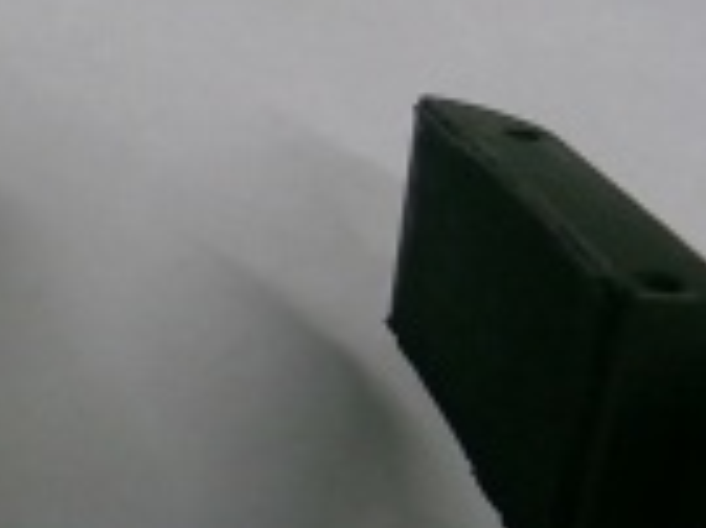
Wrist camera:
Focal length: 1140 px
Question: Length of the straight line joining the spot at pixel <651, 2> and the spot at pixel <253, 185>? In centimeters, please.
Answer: Just about 6.5 cm.

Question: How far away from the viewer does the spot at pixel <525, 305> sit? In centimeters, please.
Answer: 8.5 cm or so.

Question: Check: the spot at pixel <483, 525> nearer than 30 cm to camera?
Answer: yes

